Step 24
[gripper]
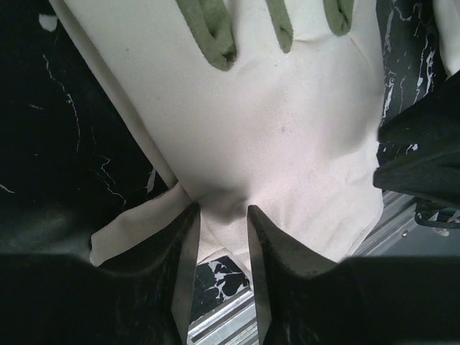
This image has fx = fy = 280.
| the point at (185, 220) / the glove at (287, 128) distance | 2.8 inches |
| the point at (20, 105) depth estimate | 3.9 inches |
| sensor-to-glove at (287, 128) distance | 5.8 inches |
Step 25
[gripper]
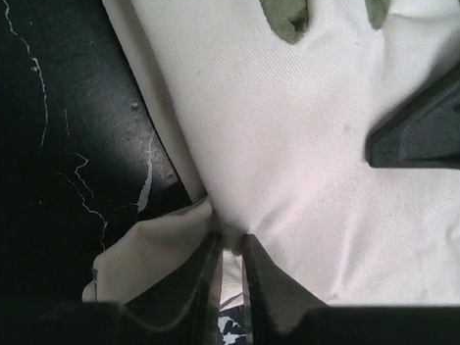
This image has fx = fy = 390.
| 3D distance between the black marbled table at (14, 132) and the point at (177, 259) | 2.7 inches |
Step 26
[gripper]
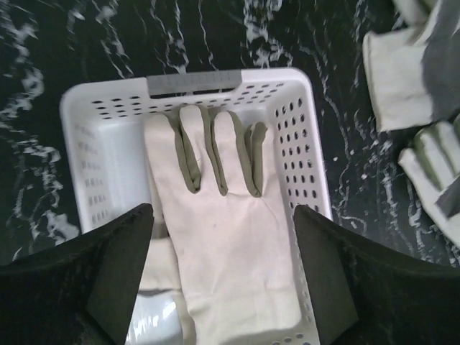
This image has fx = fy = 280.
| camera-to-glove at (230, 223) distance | 11.9 inches |
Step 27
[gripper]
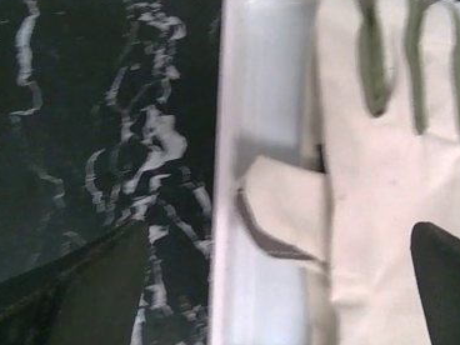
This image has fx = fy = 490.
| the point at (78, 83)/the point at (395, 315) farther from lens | The point at (78, 83) |
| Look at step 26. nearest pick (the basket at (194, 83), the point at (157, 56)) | The basket at (194, 83) |
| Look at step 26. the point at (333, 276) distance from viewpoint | 3.8 inches |
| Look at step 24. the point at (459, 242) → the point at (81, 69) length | 24.6 inches |
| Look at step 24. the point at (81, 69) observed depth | 4.1 inches |
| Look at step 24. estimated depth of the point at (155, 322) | 2.6 inches |
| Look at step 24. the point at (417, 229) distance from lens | 14.1 inches |
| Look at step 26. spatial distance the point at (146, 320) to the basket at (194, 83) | 9.7 inches |
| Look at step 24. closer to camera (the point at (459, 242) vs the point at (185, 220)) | The point at (185, 220) |
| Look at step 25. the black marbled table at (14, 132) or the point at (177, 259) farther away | The point at (177, 259) |
